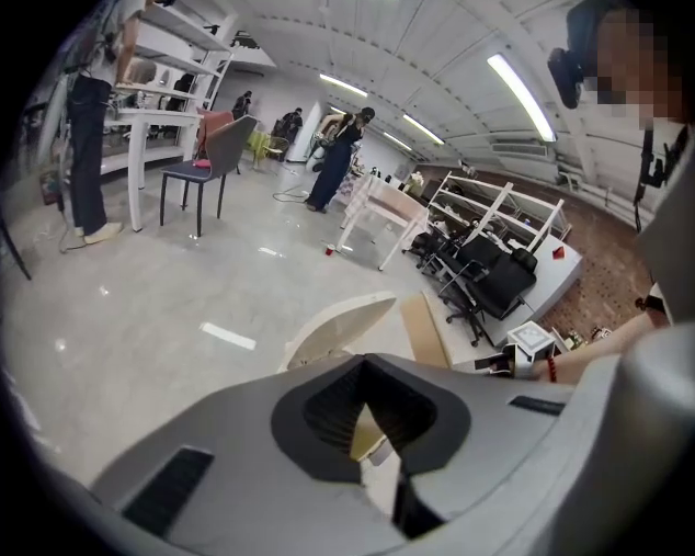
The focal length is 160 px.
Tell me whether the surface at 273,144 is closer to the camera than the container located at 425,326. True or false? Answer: False.
